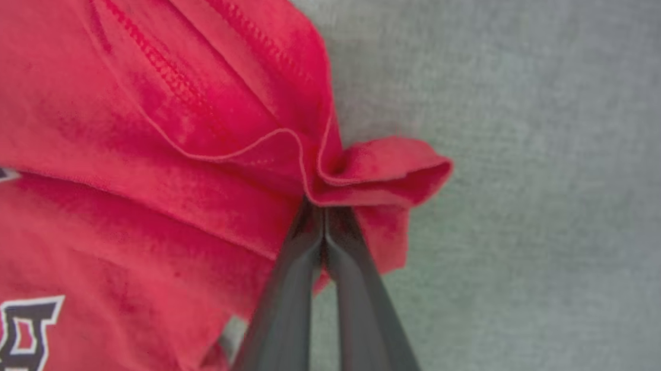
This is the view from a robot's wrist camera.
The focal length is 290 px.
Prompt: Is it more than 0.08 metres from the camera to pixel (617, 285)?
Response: yes

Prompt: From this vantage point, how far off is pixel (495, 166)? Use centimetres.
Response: 9.3 centimetres

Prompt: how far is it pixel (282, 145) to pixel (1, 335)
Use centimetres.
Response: 14.2 centimetres

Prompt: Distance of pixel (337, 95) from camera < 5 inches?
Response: yes

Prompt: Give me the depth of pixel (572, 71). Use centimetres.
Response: 8.4 centimetres

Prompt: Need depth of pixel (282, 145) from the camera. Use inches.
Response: 3.3 inches

